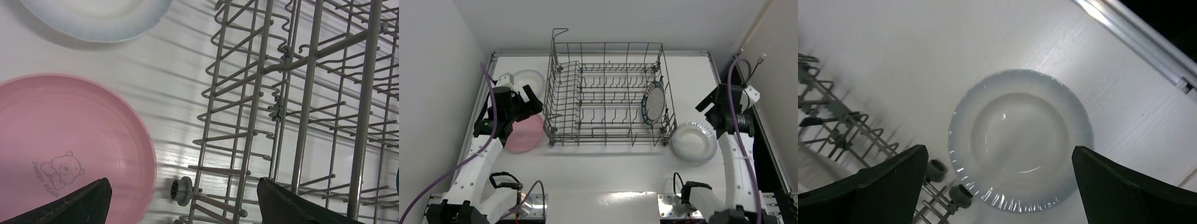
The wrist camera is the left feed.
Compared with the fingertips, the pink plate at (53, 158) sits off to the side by 14 centimetres left.
